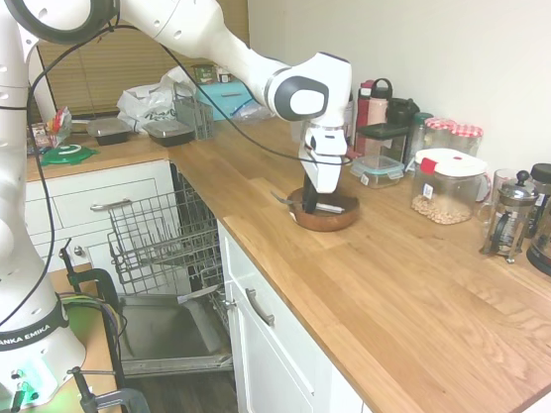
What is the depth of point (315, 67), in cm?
71.6
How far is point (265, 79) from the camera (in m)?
0.739
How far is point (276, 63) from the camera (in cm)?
75.8
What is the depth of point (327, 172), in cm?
76.9
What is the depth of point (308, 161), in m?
0.856
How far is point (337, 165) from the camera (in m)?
0.769
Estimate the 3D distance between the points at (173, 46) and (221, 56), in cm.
14.0
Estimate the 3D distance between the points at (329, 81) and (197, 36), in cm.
26.1
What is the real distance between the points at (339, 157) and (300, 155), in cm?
17.2
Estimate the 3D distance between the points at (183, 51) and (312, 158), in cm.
33.9
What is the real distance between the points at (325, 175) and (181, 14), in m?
0.374
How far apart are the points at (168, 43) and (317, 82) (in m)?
0.266
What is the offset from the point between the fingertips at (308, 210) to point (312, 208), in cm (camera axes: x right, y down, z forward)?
0.8, -0.3, -3.2
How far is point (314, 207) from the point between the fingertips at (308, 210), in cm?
3.5
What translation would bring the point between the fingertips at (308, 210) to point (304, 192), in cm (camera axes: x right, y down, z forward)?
-1.0, -4.2, -0.7
